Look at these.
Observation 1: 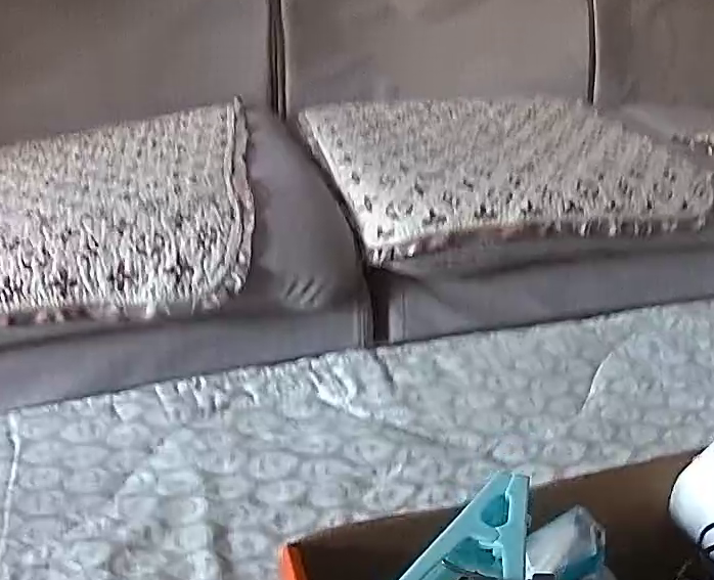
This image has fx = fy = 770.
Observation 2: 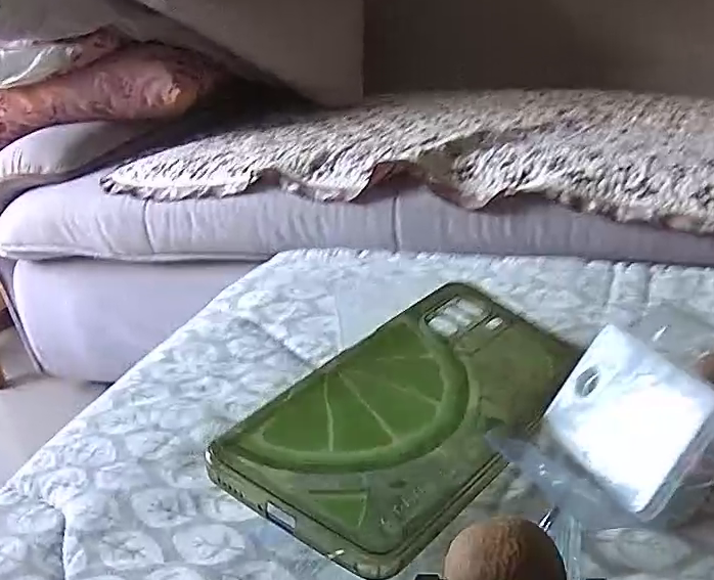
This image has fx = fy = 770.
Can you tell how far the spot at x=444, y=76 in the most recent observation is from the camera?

Roughly 1.237 m.

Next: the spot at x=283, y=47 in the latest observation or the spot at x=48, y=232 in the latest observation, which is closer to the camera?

The spot at x=48, y=232 in the latest observation.

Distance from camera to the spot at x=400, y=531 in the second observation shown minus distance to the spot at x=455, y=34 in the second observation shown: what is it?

Roughly -1.034 m.

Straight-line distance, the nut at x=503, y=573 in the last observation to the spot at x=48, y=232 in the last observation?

Roughly 0.905 m.

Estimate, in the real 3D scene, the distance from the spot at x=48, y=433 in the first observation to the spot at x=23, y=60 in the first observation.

Roughly 0.959 m.

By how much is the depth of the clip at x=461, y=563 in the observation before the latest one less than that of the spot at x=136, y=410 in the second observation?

0.151 m.

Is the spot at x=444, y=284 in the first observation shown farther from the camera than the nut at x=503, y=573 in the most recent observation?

Yep.

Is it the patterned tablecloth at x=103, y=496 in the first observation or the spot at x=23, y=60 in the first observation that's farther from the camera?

The spot at x=23, y=60 in the first observation.

